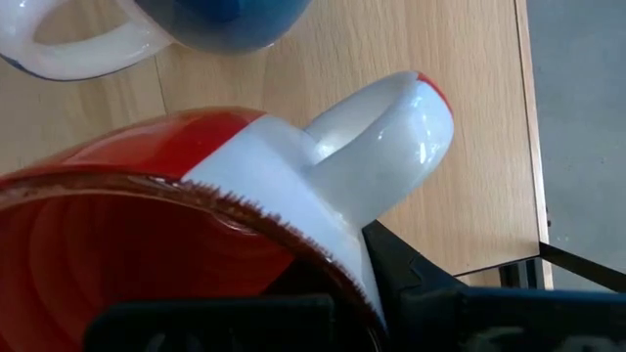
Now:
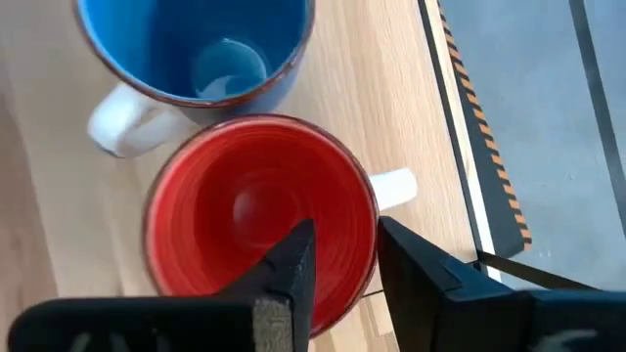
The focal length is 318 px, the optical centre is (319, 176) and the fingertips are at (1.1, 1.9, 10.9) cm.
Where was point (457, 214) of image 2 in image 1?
[520, 195]
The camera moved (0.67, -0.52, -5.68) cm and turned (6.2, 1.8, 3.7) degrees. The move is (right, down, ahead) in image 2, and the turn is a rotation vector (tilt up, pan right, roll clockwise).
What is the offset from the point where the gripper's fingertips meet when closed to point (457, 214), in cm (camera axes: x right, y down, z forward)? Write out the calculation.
In image 1: (520, 195)
Lens distortion: small
Without the rotation = (520, 195) rotated by (-6.2, -1.8, -3.7) degrees = (510, 217)
Parallax in x = 510 − 457 = 53 px
Pixels from centre = 510 − 319 = 191 px
Depth = (focal length × move right − pixels from centre × move ahead) / parallax = (318 × 0.67 − 191 × (-5.68)) / 53 = (213.06 − (-1084.88)) / 53 = 1297.94 / 53 = 24.5 cm
Right of the camera = (x − centre x) × depth / focal length = (457 − 319) × 24.5 / 318 = 10.6 cm
Down from the camera = (y − centre y) × depth / focal length = (214 − 176) × 24.5 / 318 = 2.9 cm
Offset = (right, down, depth) − fingertips = (10.6, 2.9, 24.5) − (1.1, 1.9, 10.9) = (9.5, 1.0, 13.6) cm
Between the fingers? no
